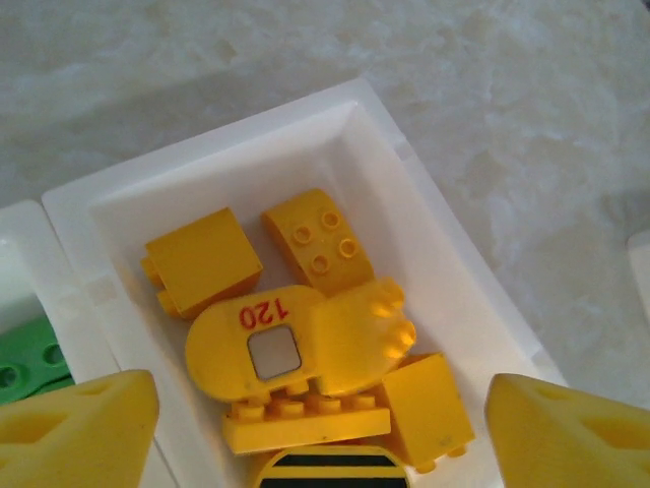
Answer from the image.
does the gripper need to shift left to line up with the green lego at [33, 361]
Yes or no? Yes
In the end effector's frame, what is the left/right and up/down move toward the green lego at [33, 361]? Move the gripper 4.1 in to the left and 1.1 in down.
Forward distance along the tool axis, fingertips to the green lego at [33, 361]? 1.6 in or so.
